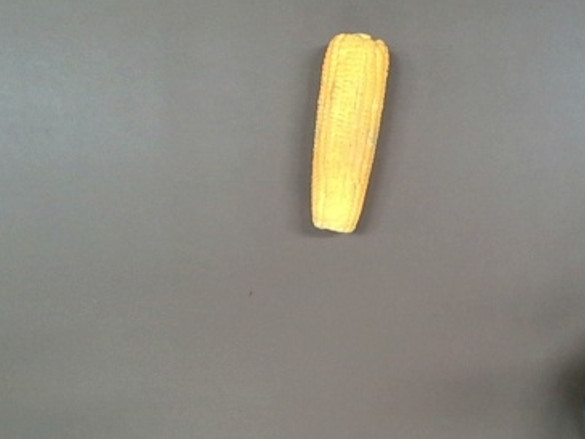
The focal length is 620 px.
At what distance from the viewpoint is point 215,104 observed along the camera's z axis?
0.538 meters

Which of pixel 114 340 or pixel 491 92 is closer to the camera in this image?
pixel 491 92

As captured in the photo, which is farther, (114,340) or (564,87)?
(114,340)

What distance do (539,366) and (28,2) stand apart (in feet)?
1.748

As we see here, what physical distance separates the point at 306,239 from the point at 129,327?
0.575 ft

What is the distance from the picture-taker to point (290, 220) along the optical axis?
542 mm

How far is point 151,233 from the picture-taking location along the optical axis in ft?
1.804

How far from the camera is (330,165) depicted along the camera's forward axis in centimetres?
49.6

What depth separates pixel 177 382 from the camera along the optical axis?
0.560 m

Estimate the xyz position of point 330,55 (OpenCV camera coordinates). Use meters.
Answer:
(0.031, -0.126, 0.493)

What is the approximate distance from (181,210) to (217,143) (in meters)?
0.065

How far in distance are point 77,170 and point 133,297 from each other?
0.380ft

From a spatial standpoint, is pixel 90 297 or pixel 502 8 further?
pixel 90 297

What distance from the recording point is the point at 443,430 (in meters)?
0.551

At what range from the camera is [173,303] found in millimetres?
554

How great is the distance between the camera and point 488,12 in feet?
1.705

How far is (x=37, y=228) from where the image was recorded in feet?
1.820

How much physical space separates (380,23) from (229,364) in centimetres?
32.0

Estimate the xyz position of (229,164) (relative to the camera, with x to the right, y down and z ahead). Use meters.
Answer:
(-0.051, -0.046, 0.542)

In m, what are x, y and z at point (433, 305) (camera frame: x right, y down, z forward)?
(0.126, 0.076, 0.542)

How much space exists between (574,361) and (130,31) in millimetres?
480
